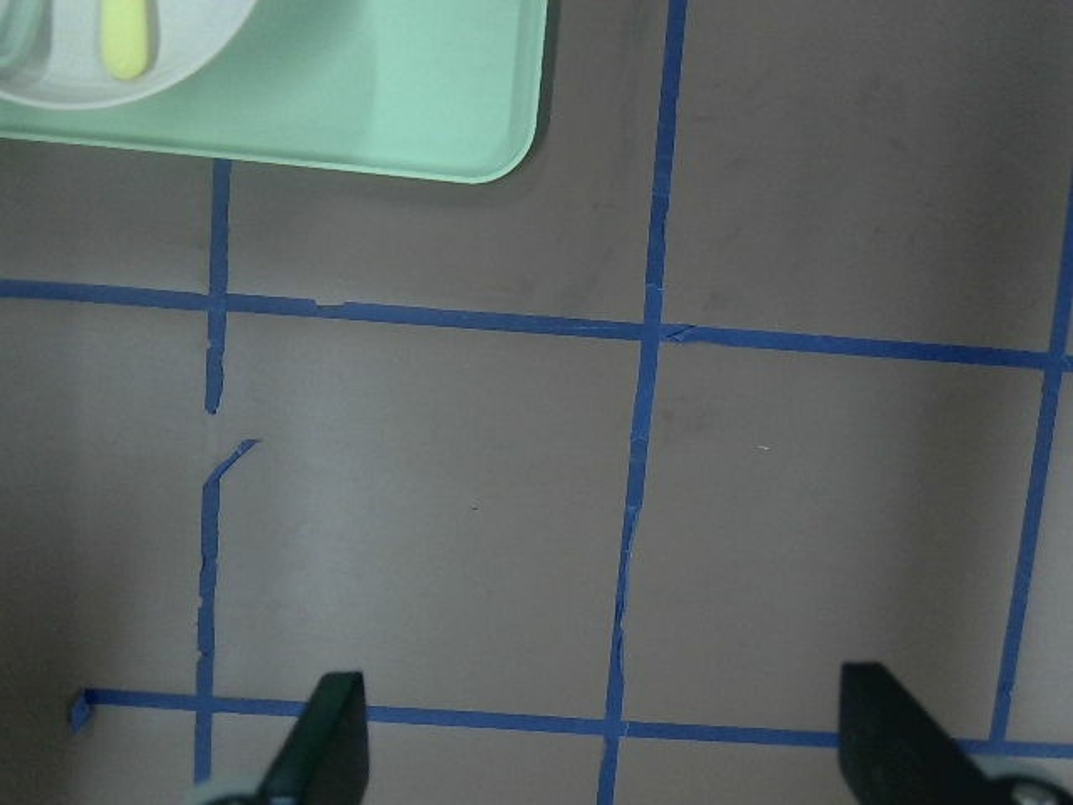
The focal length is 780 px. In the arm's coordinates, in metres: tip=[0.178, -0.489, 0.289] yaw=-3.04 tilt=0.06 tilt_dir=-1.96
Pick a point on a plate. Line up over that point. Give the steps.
Plate: at (57, 71)
Where the gripper would land: (550, 481)
Gap right in the picture ≈ -0.261 m
Gap up in the picture ≈ 0.234 m
Picture right, in the arm's axes = (cos(yaw), sin(yaw)) = (cos(-3.04), sin(-3.04)) = (-0.995, -0.101)
Picture up, in the arm's axes = (-sin(yaw), cos(yaw)) = (0.101, -0.995)
Move = gap right * picture right + gap up * picture up = -0.261 * (-0.995, -0.101) + 0.234 * (0.101, -0.995) = (0.283, -0.206) m
Goal = tip + move = (0.178, -0.489) + (0.283, -0.206) = (0.461, -0.695) m
Length of the move = sqrt(0.283^2 + (-0.206)^2) = 0.350 m
Lined up already (within 0.02 m)? 0.350 >= 0.02, so no
